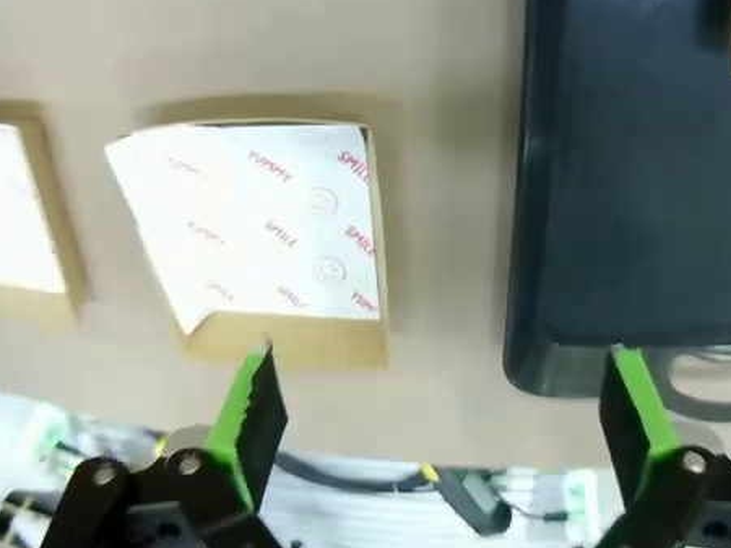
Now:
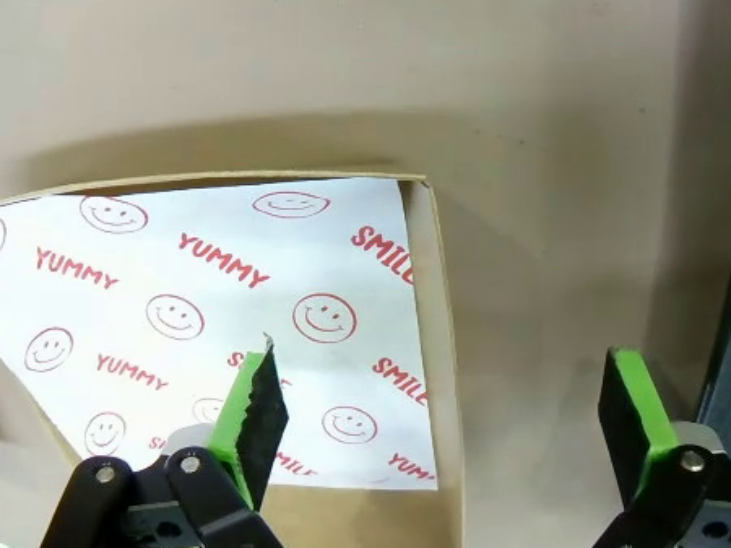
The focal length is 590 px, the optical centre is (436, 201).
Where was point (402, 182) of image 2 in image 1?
[362, 128]
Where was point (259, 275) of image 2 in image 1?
[288, 175]
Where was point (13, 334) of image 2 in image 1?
[146, 202]
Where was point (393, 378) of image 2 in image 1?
[356, 239]
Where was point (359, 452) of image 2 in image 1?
[334, 290]
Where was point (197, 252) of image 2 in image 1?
[257, 161]
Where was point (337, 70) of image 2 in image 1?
[334, 73]
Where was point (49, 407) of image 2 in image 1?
[155, 250]
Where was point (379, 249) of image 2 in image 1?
[351, 164]
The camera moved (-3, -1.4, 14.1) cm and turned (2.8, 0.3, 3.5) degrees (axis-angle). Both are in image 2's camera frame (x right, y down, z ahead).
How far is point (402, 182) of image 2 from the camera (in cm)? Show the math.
Match in image 1: (362, 128)
Lens distortion: small
Without the rotation = (362, 128) rotated by (-2.8, -0.3, -3.5) degrees = (356, 162)
Disparity in x = 356 - 402 = -46 px
Pixels from centre = 356 - 436 = -80 px
Depth = (focal length * move right - pixels from centre * move ahead) / disparity = (590 * (-3) - (-80) * 14.1) / (-46) = (-1770 - (-1128)) / (-46) = -642 / (-46) = 14.0 cm
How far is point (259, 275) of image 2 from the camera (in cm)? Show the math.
Match in image 1: (288, 175)
Lens distortion: small
Without the rotation = (288, 175) rotated by (-2.8, -0.3, -3.5) degrees = (284, 213)
Disparity in y = 213 - 275 = -62 px
Pixels from centre = 213 - 201 = 12 px
Depth = (focal length * move down - pixels from centre * move ahead) / disparity = (590 * (-1.4) - 12 * 14.1) / (-62) = (-826 - 169.2) / (-62) = -995.2 / (-62) = 16.1 cm
